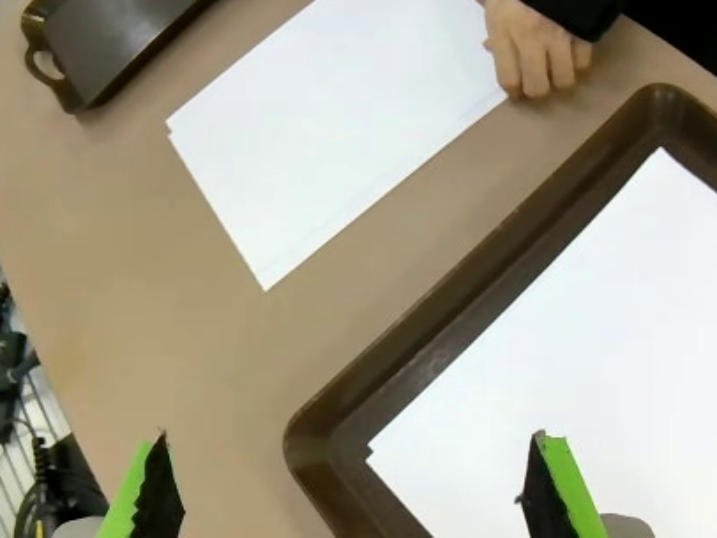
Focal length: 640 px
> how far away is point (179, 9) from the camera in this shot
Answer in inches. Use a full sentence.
The range from the camera to point (179, 9) is 25.8 in.
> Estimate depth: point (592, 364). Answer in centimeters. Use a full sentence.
Point (592, 364) sits 39.8 cm from the camera.
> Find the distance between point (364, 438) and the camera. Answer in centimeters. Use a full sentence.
Point (364, 438) sits 43.3 cm from the camera.
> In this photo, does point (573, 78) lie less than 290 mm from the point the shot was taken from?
no
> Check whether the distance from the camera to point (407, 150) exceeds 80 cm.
no
